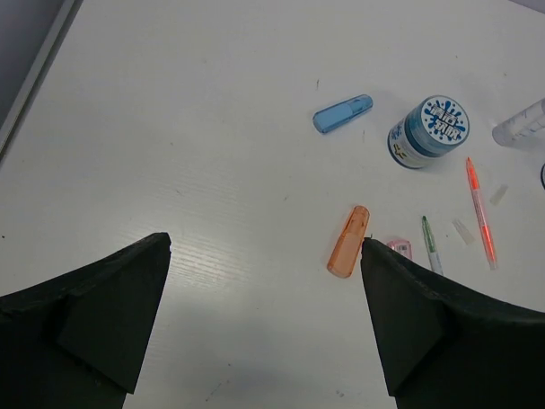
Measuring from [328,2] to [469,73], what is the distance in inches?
8.87

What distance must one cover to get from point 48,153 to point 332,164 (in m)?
0.310

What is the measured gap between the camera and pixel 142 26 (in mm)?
422

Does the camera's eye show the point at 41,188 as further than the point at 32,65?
No

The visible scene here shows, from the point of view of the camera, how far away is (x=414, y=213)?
0.426 metres

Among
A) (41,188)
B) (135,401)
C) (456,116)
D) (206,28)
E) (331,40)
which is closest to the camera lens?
(135,401)

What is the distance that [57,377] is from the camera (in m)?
0.076

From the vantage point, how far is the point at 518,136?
0.450 m

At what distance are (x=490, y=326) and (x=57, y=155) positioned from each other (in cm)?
41.0

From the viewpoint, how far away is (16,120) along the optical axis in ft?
1.232

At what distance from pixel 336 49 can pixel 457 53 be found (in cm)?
18.9

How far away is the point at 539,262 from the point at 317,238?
0.297 metres

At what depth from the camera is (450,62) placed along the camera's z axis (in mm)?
497

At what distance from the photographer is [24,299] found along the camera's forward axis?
0.258ft

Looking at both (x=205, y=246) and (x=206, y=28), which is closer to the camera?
(x=205, y=246)

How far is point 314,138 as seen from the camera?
426mm

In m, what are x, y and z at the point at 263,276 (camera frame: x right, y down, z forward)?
(-0.009, 0.076, 0.374)

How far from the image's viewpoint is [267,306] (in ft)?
1.206

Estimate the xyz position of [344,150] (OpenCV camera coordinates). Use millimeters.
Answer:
(88, -66, 430)

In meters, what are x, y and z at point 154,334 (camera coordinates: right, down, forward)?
(-0.114, 0.126, 0.342)

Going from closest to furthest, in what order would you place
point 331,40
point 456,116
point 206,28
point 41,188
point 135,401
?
point 135,401, point 41,188, point 456,116, point 206,28, point 331,40

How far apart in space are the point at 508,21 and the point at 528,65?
3.11 inches

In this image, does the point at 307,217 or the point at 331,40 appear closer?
the point at 307,217
